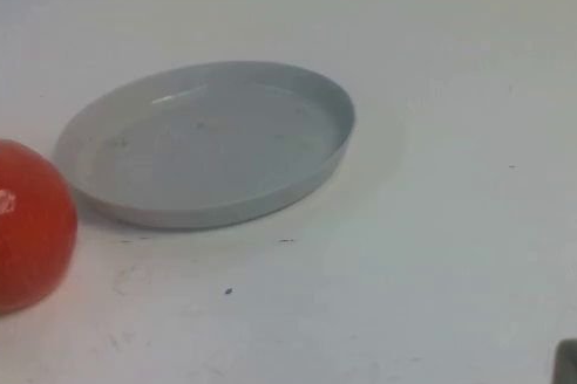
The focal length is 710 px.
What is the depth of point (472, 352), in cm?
30.4
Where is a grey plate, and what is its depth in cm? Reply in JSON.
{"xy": [214, 144], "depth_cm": 45.2}
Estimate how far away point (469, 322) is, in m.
0.319
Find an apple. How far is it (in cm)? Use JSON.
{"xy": [20, 214], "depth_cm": 31.5}
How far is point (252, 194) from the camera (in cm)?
38.0
